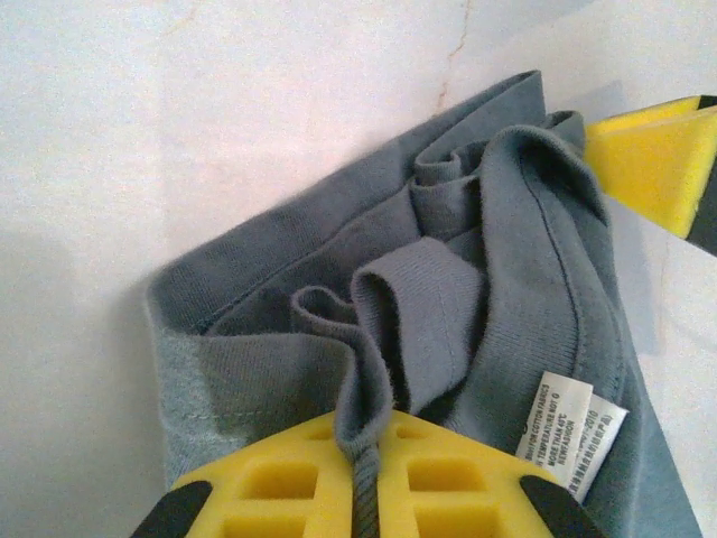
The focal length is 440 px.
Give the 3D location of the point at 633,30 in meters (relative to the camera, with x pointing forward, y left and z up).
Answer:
(0.294, -0.185, 0.160)

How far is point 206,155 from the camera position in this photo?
0.347ft

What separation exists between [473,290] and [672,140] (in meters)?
0.077

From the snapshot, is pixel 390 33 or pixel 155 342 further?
pixel 390 33

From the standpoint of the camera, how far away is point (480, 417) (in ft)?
0.354

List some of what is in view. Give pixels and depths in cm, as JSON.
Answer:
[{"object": "grey shirt", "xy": [504, 281], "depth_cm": 12.0}]

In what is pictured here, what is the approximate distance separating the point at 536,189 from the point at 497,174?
1.6 centimetres

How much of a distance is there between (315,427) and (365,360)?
16 millimetres

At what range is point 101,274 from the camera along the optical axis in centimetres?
9.1

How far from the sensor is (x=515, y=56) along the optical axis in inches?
7.78

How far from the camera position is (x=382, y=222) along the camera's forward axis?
12.5cm

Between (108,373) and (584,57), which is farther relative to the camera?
(584,57)

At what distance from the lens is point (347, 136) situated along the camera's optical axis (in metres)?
0.134

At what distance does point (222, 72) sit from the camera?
4.29 inches

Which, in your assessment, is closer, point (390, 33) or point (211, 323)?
point (211, 323)

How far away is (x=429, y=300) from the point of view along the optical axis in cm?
10.7

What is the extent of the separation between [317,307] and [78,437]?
0.056 metres

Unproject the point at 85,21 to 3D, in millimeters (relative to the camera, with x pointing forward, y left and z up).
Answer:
(90, 57, 51)
